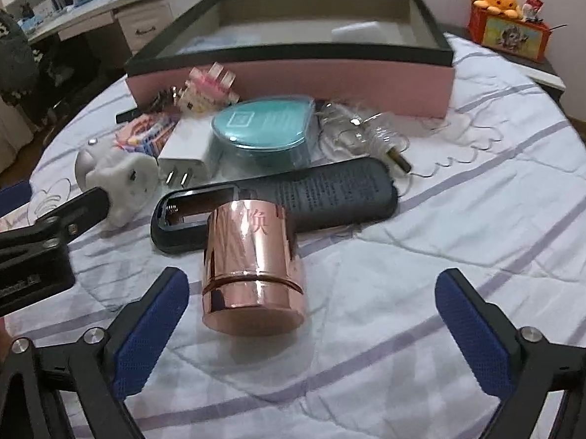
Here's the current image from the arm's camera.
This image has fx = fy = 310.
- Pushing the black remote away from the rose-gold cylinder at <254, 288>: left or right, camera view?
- right
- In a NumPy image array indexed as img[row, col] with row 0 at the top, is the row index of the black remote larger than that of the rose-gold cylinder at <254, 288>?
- no
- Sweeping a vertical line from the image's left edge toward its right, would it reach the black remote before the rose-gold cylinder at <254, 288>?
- no
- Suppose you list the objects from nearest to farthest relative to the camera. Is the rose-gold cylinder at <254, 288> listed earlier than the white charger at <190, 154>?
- yes
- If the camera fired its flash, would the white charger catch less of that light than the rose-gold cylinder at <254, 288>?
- yes
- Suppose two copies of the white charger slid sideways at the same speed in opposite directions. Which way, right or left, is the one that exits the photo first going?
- left
